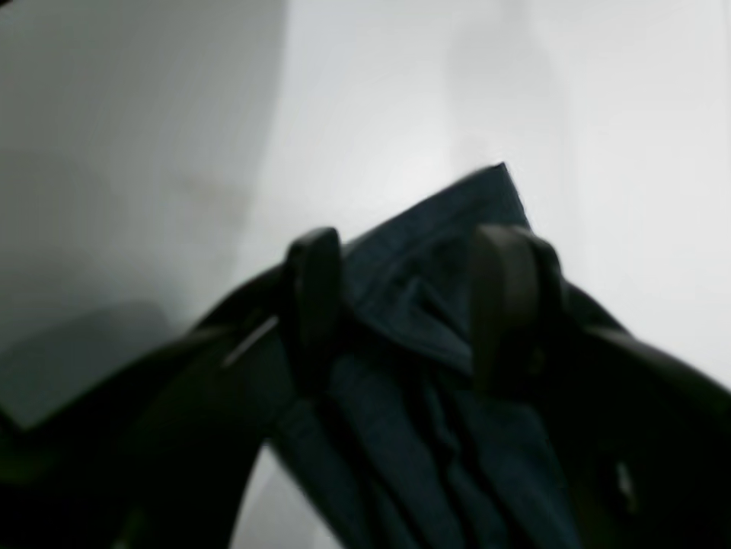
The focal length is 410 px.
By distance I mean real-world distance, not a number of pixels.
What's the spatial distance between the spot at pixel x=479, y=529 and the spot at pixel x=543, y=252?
0.185 m.

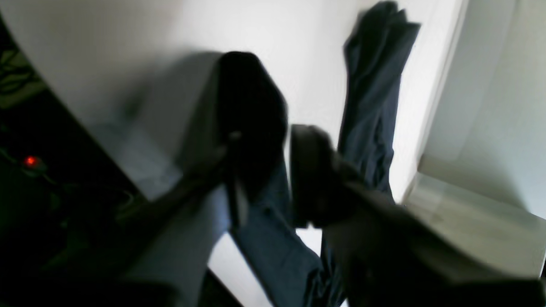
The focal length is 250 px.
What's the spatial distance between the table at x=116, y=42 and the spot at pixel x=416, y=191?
1.130 m.

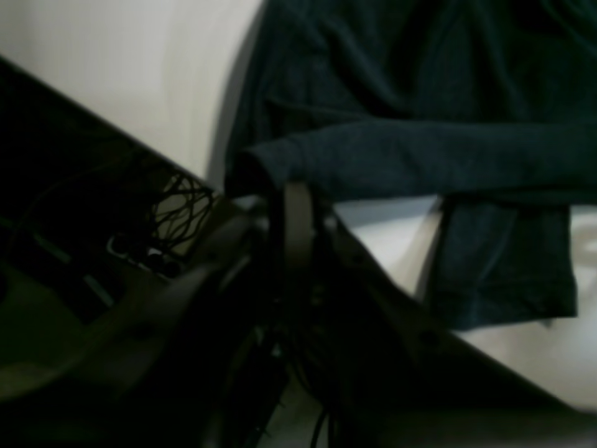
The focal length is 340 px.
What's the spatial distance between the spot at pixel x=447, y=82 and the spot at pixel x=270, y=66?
0.091 m.

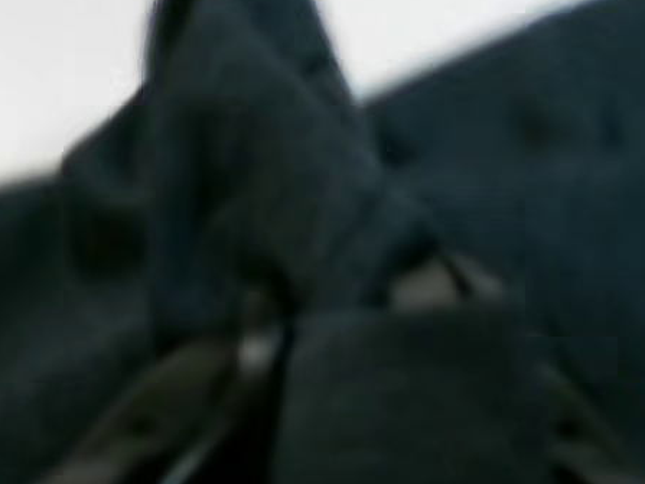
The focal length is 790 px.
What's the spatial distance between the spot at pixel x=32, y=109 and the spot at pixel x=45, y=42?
0.017 m.

